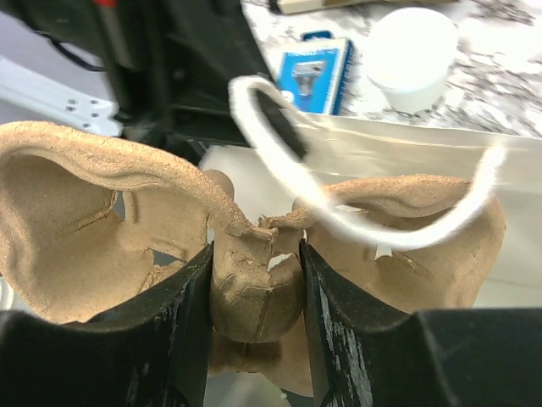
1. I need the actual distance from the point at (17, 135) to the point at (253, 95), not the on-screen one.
10.1 centimeters
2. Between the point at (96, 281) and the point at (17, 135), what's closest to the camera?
the point at (17, 135)
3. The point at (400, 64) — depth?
33.3 centimeters
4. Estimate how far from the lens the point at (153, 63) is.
15.4 centimeters
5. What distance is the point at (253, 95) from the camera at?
16.7 centimeters
